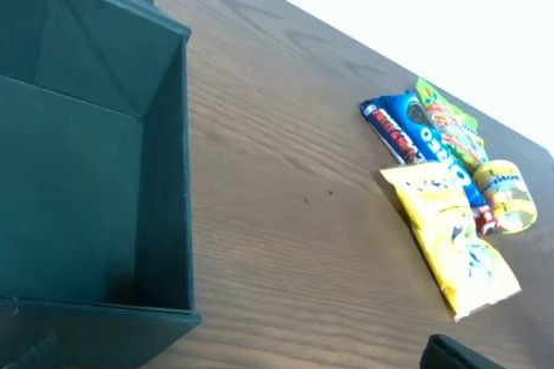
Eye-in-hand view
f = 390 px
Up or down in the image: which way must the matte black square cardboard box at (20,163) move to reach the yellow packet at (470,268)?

Down.

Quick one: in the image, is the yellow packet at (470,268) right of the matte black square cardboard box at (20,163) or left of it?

Right.

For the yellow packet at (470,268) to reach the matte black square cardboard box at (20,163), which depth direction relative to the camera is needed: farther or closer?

Closer.

